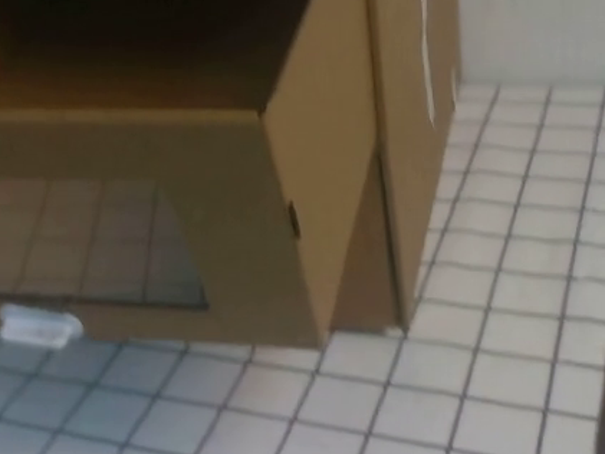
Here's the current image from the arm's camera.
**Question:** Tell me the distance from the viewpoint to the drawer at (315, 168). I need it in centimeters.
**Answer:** Its depth is about 35.3 cm.

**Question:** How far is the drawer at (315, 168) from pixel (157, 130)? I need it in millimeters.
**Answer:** About 75 mm apart.

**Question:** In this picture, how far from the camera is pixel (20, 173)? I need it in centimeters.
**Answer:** 33.7 cm or so.

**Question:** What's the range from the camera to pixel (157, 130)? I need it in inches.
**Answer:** Maybe 12.0 in.

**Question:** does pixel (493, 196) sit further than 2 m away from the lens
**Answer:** no

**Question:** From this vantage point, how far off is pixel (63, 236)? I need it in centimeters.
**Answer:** Maybe 36.5 cm.

